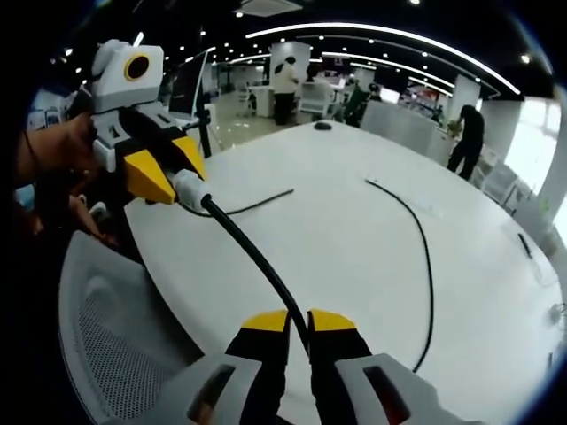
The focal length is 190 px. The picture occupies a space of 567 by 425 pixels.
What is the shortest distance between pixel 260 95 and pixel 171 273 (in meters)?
4.28

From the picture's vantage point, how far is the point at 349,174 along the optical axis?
55.6 centimetres

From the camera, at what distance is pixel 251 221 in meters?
0.38

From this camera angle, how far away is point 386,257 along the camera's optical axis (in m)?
0.33

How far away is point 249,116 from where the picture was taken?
3928 millimetres

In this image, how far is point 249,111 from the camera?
3.92m

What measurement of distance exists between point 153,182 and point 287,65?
375.4cm

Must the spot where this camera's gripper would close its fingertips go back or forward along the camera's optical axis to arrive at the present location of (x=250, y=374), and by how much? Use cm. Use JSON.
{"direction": "back", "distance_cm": 8.2}

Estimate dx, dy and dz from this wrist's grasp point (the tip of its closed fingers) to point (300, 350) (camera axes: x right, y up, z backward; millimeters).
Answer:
(8, -113, -82)

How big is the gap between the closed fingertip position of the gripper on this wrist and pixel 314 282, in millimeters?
171

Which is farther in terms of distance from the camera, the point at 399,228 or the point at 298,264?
the point at 399,228

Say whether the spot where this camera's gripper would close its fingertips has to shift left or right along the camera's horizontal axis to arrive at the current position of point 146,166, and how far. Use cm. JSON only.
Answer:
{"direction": "left", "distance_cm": 9.3}

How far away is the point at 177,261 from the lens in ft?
0.96

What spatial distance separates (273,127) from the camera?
3.32m

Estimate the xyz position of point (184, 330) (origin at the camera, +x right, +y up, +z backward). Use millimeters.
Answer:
(-159, -165, -210)

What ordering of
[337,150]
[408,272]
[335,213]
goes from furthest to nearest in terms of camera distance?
[337,150], [335,213], [408,272]

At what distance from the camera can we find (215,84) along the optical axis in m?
4.25

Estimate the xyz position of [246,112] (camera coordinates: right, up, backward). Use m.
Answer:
(-1.099, 2.626, -3.970)

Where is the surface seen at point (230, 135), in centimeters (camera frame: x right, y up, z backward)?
(-106.9, 147.9, -294.5)

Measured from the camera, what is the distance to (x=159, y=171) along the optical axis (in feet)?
0.30

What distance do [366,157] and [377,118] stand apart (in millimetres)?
526

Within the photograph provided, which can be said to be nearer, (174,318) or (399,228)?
(174,318)

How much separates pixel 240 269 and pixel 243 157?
0.43 m

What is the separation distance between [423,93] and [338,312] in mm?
5731

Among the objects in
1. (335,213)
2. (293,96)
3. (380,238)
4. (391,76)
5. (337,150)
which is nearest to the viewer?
(380,238)

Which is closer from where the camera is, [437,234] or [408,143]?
[437,234]

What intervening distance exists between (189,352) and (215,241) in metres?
0.21
